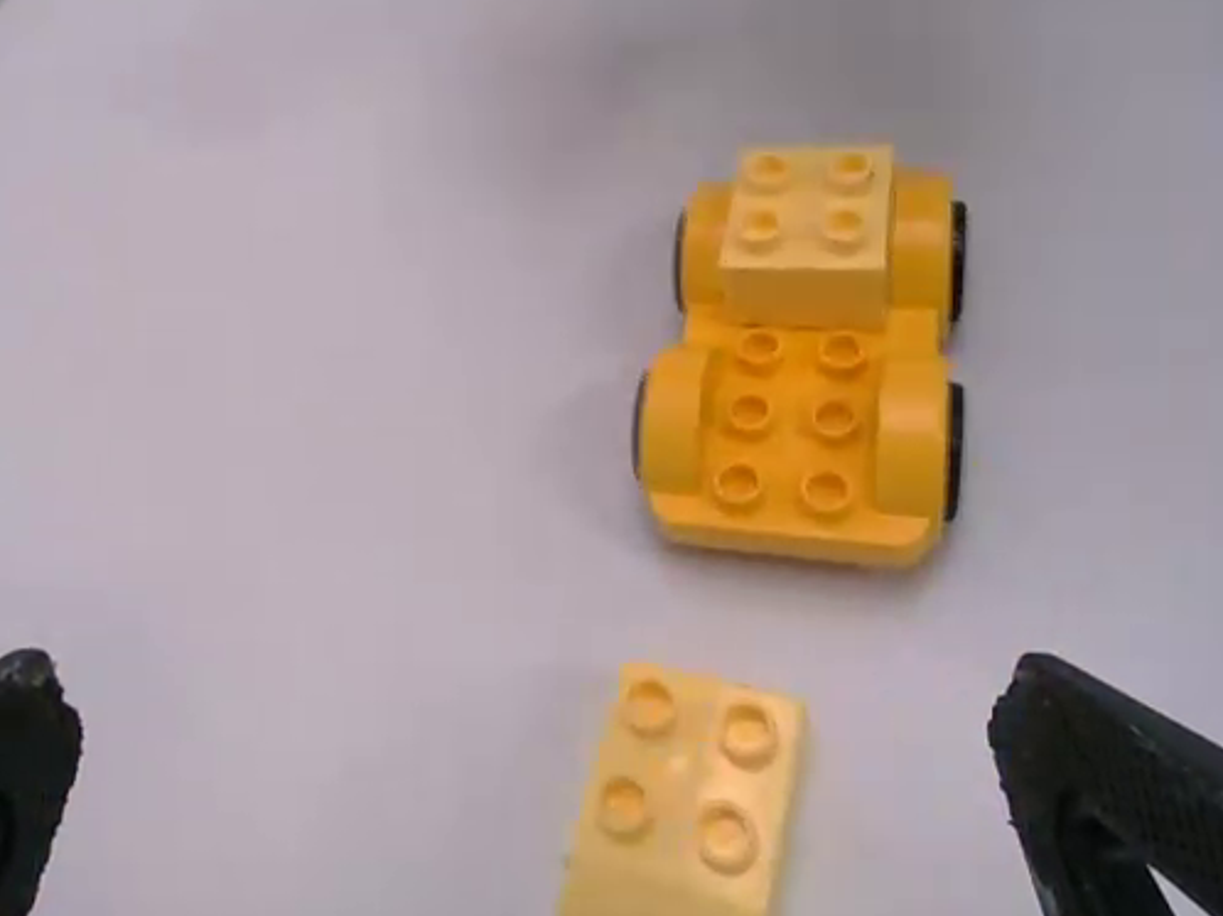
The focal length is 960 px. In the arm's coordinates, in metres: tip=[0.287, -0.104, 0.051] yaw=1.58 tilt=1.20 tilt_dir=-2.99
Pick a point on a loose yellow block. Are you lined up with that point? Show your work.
Loose yellow block: at (679, 804)
Spot straight below the gripper: (686, 874)
Gap right in the image ≈ -0.001 m
Gap up in the image ≈ 0.010 m
Image right, in the arm's axes = (cos(yaw), sin(yaw)) = (cos(1.58), sin(1.58)) = (-0.009, 1.000)
Image up, in the arm's axes = (-sin(yaw), cos(yaw)) = (-1.000, -0.009)
Move = gap right × image right + gap up × image up = -0.001 × (-0.009, 1.000) + 0.010 × (-1.000, -0.009) = (-0.010, -0.001) m
Goal = tip + move = (0.287, -0.104) + (-0.010, -0.001) = (0.277, -0.105) m
Length of the move = √((-0.010)² + (-0.001)²) = 0.010 m
Lined up (within 0.02 m)? 0.010 < 0.02, so yes
